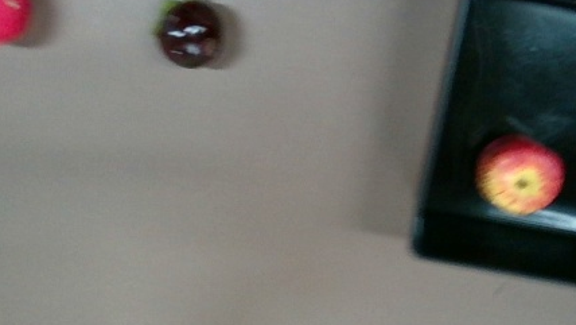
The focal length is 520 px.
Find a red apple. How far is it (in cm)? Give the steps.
Pixel: (520, 171)
Endpoints: (479, 154), (556, 195)
Size in the image = √((556 − 479)² + (195 − 154)²) = 87 px
Real size ≈ 7.5 cm
Depth = focal length × real size / size in the image = 520 × 7.5 / 87 = 44.8 cm
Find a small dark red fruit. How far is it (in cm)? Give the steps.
Pixel: (190, 26)
Endpoints: (155, 33), (221, 33)
Size in the image = 221 − 155 = 66 px
Real size ≈ 5.7 cm
Depth = focal length × real size / size in the image = 520 × 5.7 / 66 = 44.9 cm
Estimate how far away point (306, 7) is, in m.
0.49
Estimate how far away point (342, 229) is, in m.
0.55
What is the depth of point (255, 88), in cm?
51.5
